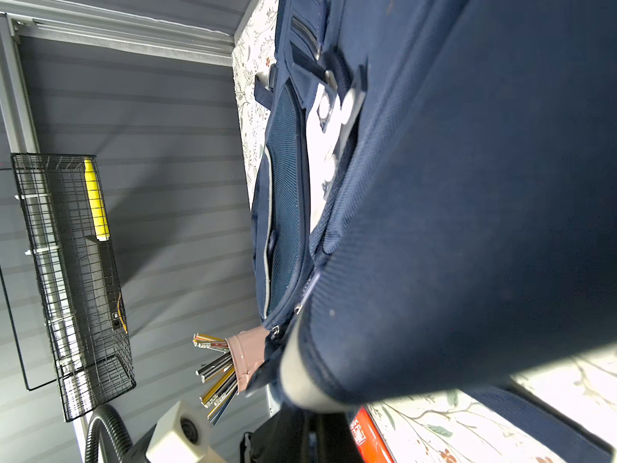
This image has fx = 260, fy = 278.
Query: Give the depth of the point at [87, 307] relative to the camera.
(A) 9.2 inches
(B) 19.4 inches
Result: (B)
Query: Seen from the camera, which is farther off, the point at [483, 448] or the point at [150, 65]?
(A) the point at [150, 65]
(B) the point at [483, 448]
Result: (A)
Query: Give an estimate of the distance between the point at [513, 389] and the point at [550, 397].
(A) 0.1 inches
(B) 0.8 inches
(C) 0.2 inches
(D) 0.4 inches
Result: (B)
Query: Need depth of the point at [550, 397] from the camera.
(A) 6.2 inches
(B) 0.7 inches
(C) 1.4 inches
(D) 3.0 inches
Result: (A)
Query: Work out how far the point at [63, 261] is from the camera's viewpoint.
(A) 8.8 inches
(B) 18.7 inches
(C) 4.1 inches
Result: (B)
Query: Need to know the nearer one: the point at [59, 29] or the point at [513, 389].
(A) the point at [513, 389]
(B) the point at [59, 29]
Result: (A)
